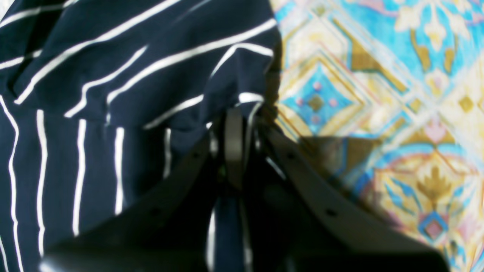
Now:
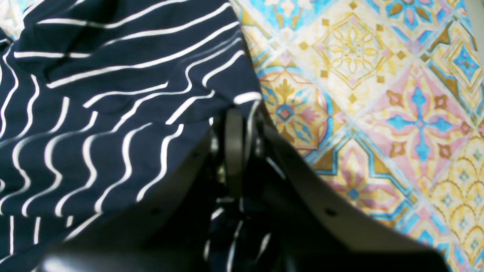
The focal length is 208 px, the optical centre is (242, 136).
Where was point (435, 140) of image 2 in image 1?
out of view
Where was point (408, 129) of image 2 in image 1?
out of view
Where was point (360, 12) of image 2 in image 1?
out of view
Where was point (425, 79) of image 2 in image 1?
out of view
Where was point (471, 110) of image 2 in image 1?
out of view
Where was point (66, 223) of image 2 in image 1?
out of view
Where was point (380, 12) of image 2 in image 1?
out of view
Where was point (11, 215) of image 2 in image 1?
out of view
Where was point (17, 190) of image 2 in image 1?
out of view
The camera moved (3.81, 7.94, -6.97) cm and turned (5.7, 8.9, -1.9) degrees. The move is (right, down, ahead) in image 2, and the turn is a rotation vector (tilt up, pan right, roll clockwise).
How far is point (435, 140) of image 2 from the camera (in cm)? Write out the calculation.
Same point in image 1: out of view, so can't triangulate
Estimated depth ≈ 19.0 cm
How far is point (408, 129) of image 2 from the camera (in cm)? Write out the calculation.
Same point in image 1: out of view, so can't triangulate
Estimated depth ≈ 19.0 cm
